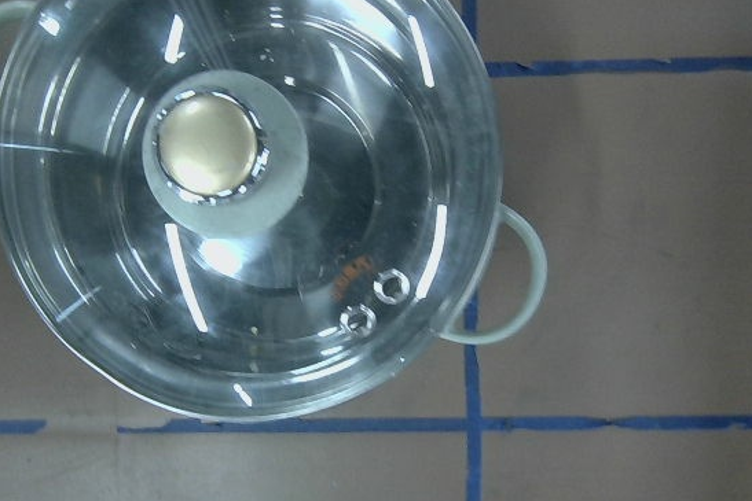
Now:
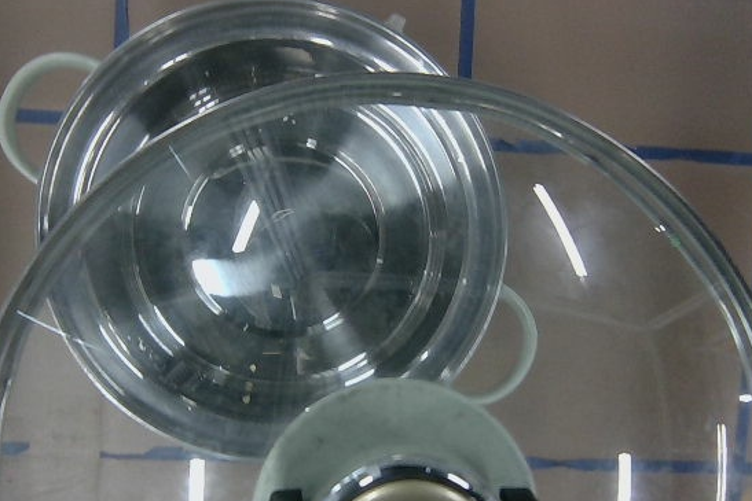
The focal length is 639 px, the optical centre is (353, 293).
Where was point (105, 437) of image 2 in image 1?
[120, 412]
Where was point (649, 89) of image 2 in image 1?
out of view
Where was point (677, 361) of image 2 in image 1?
[734, 300]
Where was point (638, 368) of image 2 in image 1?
[689, 310]
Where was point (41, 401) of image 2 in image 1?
[53, 378]
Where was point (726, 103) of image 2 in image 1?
out of view
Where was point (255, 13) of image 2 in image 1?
out of view
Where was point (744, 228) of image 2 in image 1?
out of view
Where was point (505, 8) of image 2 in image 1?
out of view
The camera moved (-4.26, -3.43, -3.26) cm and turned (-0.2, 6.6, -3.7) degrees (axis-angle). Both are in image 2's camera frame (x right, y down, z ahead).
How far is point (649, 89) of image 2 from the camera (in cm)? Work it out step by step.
Match in image 1: out of view, so can't triangulate
Depth by eye ≈ 47.1 cm
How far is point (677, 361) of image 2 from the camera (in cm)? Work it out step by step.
Match in image 1: (734, 300)
Lens distortion: small
With the camera's turn undone = (734, 300) rotated by (0.2, -6.6, 3.7) degrees = (639, 318)
Disparity in y = 318 - 361 = -43 px
Pixels from centre = 318 - 293 = 25 px
Depth = (focal length × move down - pixels from centre × move ahead) / disparity = (639 × (-3.43) - 25 × (-3.26)) / (-43) = (-2191.77 - (-81.5)) / (-43) = -2110.27 / (-43) = 49.1 cm
